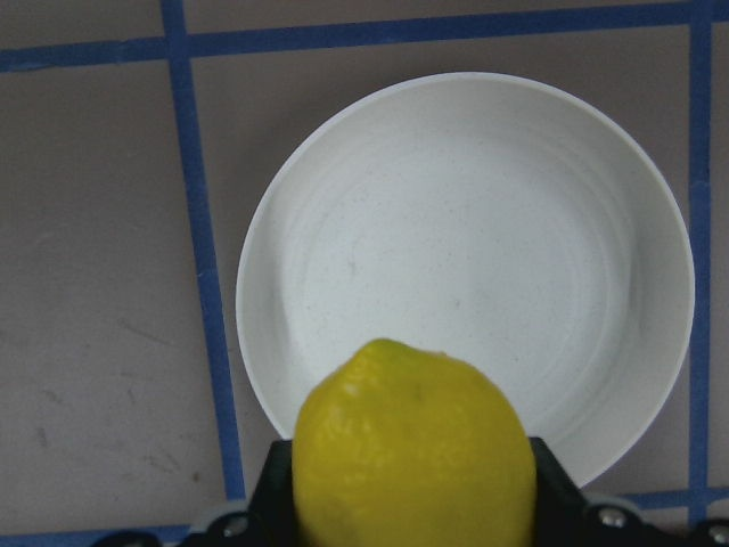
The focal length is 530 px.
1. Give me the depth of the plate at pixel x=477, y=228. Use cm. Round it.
25 centimetres.
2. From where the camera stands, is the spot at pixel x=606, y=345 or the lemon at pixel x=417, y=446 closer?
It looks like the lemon at pixel x=417, y=446 is nearer.
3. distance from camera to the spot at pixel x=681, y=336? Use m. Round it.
It's 0.23 metres away.
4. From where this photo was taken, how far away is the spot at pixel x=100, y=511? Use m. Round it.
The depth is 0.27 metres.
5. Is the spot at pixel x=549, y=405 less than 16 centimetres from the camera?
Nope.
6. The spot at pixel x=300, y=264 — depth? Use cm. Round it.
24 centimetres from the camera.
